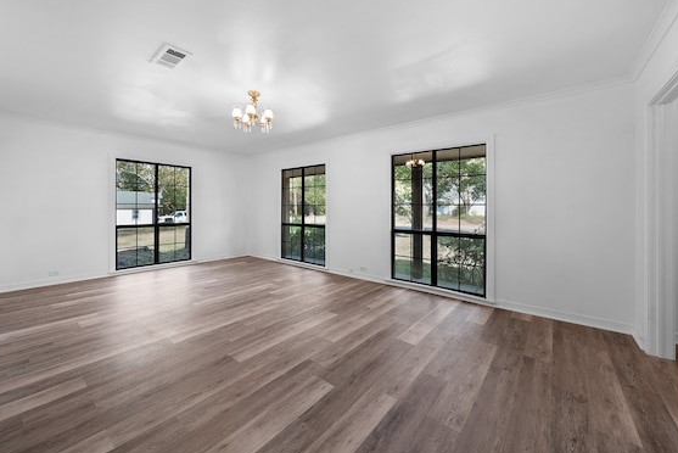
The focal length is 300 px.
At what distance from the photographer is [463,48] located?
259cm

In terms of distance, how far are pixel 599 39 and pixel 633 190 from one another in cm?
167

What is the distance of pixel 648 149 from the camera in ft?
9.50

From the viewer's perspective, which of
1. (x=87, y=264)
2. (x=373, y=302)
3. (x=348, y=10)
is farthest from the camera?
(x=87, y=264)

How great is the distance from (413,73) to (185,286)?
4541 millimetres

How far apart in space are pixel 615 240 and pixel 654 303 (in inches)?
30.1

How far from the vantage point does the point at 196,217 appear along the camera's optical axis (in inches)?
265

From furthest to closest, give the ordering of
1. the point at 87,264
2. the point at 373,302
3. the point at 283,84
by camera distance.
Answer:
the point at 87,264 → the point at 373,302 → the point at 283,84

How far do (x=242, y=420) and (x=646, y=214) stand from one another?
12.7 feet

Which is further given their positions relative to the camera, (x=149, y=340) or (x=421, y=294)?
(x=421, y=294)

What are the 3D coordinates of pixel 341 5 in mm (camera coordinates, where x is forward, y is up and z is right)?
(1982, 1527, 10)

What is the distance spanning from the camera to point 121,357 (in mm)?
2551

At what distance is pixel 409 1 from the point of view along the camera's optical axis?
197 cm

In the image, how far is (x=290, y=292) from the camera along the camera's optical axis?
461 cm

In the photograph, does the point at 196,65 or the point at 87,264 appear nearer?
the point at 196,65

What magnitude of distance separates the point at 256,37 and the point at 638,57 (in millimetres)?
3466

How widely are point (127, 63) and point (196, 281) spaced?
11.7 feet

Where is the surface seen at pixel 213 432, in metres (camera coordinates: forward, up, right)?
(1.77, -1.22, -0.75)

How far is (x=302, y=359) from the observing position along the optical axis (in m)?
2.64

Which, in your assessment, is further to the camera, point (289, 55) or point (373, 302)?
point (373, 302)

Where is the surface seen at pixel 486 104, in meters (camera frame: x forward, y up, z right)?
(4.00, 1.63, 1.94)

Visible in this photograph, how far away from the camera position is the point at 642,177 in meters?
3.08

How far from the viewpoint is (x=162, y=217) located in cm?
614
